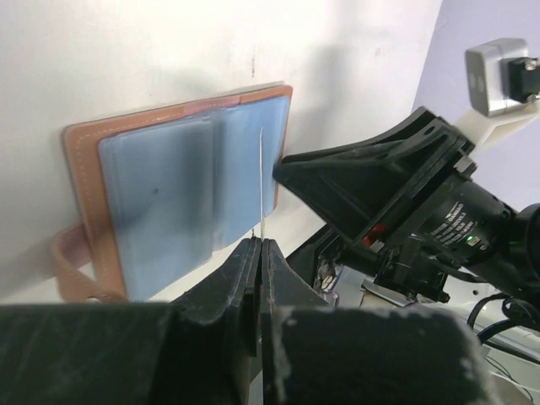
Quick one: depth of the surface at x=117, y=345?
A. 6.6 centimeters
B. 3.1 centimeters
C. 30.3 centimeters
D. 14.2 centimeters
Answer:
B
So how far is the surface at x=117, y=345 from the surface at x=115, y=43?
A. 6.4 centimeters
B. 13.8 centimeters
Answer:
B
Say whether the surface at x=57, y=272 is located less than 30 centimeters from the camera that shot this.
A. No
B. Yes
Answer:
B
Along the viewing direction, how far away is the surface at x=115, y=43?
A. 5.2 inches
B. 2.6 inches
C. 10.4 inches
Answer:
A
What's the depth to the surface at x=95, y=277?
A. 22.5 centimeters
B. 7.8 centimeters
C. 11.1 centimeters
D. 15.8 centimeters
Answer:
D
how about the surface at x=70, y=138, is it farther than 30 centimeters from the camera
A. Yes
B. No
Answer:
B
